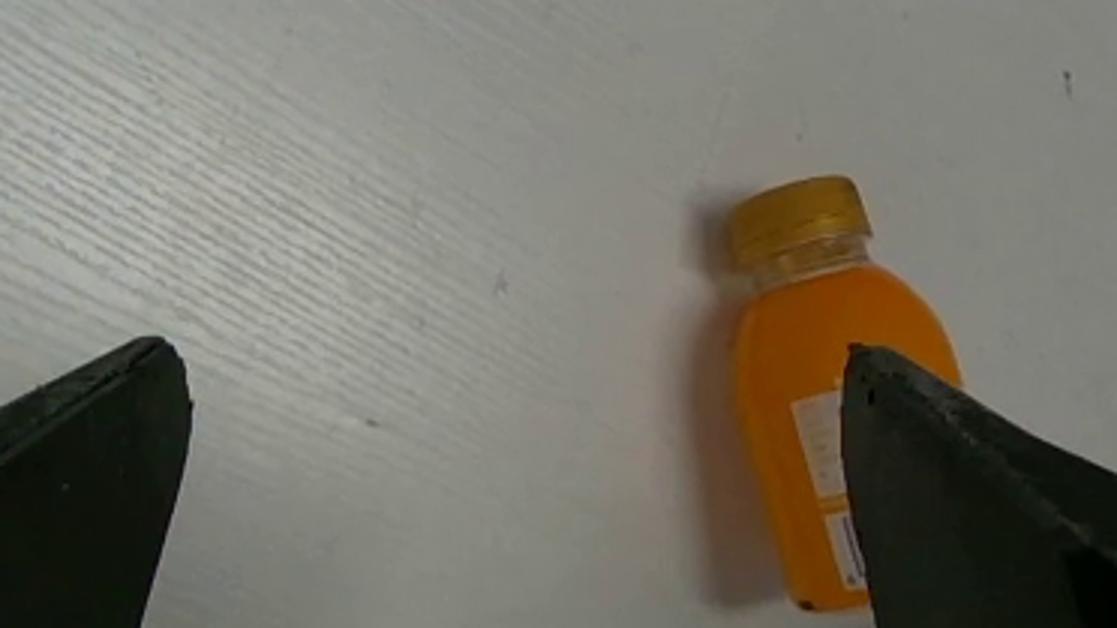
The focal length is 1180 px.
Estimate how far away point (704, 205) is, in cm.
36.2
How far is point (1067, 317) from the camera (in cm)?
44.5
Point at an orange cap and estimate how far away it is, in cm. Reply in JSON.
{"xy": [803, 211], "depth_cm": 33.6}
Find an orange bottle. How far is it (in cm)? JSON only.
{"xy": [824, 298], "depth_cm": 32.8}
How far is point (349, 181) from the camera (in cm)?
30.5
